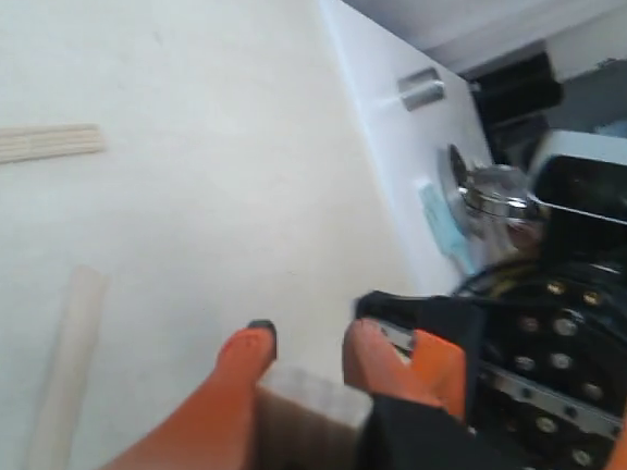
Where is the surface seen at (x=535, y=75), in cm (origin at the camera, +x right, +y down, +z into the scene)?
(151.4, -109.2, 367.5)

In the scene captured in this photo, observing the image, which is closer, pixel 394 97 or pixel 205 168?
pixel 205 168

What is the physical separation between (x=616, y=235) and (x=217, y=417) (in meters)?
0.213

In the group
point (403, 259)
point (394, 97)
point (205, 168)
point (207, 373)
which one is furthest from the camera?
point (394, 97)

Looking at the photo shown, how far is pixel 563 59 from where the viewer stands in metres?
3.606

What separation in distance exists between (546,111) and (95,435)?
162.70 inches

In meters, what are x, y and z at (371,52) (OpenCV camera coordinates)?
(0.109, -0.341, 0.994)

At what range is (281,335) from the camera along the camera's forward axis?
0.472 metres

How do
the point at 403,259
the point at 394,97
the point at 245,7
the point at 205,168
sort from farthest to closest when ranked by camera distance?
the point at 394,97 → the point at 403,259 → the point at 245,7 → the point at 205,168

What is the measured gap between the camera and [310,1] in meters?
0.791

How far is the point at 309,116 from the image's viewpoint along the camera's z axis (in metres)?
0.670

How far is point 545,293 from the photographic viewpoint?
222 millimetres

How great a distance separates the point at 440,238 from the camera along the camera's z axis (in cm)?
102.2

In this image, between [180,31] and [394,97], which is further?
[394,97]

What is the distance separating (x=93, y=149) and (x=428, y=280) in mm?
668

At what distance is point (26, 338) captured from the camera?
0.888 feet

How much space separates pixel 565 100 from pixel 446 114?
2810mm

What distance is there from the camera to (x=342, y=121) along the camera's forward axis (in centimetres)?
76.9

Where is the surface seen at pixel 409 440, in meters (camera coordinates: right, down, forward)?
(0.013, 0.027, 0.072)

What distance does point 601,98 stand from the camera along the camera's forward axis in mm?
3865

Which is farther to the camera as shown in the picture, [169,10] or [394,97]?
[394,97]

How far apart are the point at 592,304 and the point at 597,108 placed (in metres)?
4.305

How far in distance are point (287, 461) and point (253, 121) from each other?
498 millimetres
